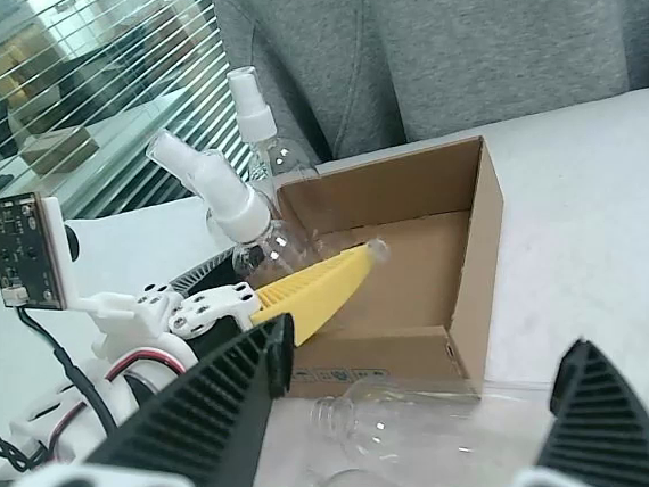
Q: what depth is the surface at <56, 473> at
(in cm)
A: 7.2 centimetres
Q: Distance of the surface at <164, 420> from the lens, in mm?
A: 90 millimetres
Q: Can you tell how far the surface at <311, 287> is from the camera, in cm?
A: 22.2 centimetres
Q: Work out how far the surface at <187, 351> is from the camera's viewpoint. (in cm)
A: 20.5 centimetres
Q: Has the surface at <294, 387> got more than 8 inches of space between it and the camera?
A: yes
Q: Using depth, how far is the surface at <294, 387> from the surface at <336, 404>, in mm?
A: 25 millimetres
